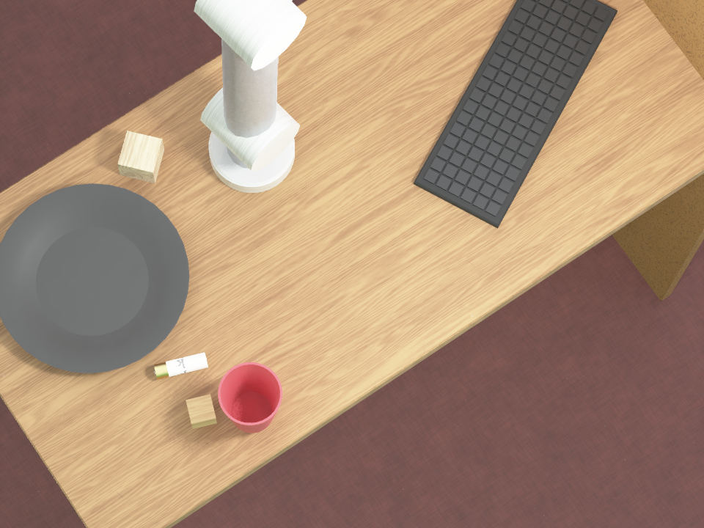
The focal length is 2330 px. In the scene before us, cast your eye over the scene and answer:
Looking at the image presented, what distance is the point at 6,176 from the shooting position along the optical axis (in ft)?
13.36

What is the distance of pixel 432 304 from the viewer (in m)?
3.14

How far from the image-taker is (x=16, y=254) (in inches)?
123.22

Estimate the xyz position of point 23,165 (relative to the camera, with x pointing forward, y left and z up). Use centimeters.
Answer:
(407.8, 57.6, 17.3)

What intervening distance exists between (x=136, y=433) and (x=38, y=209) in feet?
1.09

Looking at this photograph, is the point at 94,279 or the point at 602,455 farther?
the point at 602,455

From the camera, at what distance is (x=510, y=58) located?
3.22 meters

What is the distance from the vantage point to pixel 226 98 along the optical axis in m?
2.93

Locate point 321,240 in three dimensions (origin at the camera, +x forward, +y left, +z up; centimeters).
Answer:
(315.9, 4.1, 3.2)

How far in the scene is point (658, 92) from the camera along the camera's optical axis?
10.580 ft

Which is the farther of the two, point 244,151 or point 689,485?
point 689,485

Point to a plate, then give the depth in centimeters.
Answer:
[92,278], 313.4 centimeters

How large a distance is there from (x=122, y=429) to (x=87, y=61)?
3.964ft

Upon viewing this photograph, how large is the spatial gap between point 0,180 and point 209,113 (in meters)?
1.12

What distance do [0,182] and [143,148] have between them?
3.250 ft

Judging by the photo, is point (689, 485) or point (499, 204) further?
point (689, 485)

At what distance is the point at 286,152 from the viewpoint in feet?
10.35

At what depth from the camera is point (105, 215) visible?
3.15m

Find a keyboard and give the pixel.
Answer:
(513, 104)
